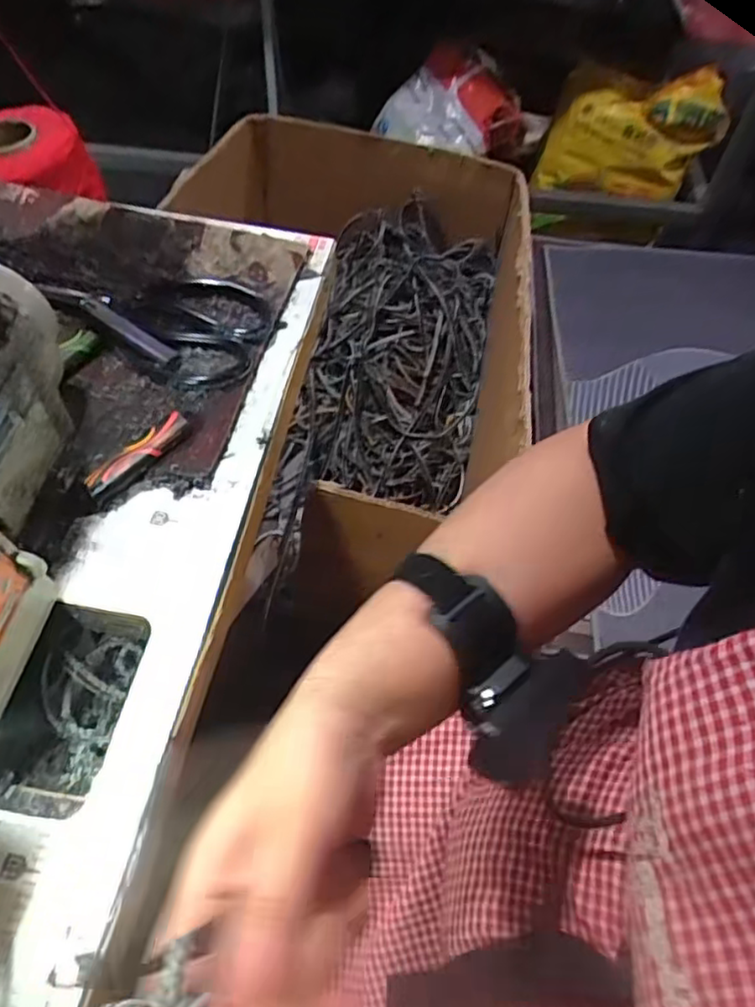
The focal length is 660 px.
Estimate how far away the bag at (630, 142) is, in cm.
146.8
